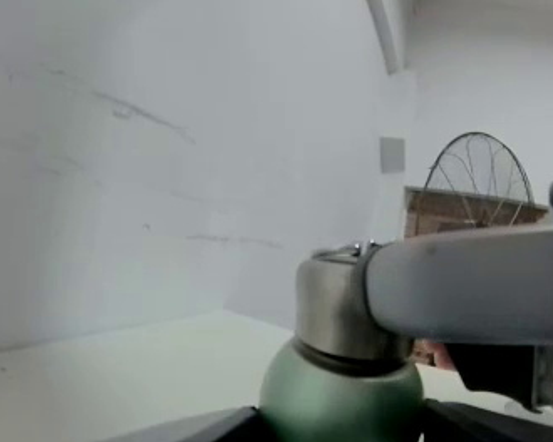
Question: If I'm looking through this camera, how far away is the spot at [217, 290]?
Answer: Around 18 in.

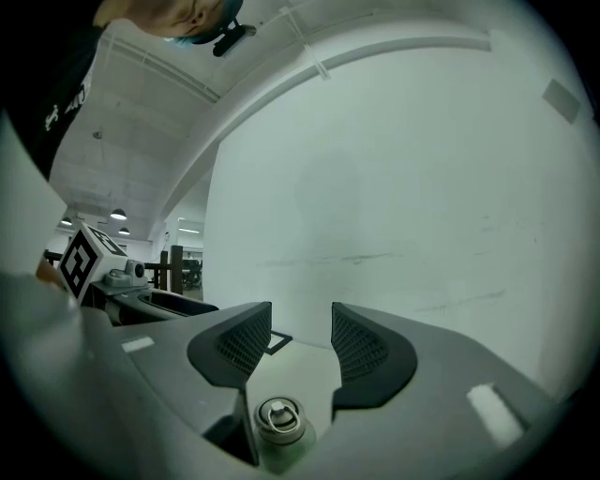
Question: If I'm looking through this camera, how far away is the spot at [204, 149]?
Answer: Around 42 in.

